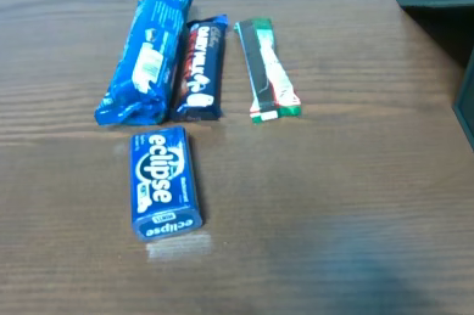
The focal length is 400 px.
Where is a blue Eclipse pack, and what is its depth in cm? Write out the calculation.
Pixel: (166, 212)
Opposite edges: (132, 188), (193, 178)
Apparent size = √((193 − 132)² + (188 − 178)²) = 62 px
Real size ≈ 3.8 cm
Distance from the camera = focal length × real size ÷ apparent size = 400 × 3.8 ÷ 62 = 24.5 cm
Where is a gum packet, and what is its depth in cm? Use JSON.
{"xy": [274, 99], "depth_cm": 30.5}
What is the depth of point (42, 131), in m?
0.32
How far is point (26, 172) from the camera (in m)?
0.29
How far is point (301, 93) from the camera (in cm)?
32.8
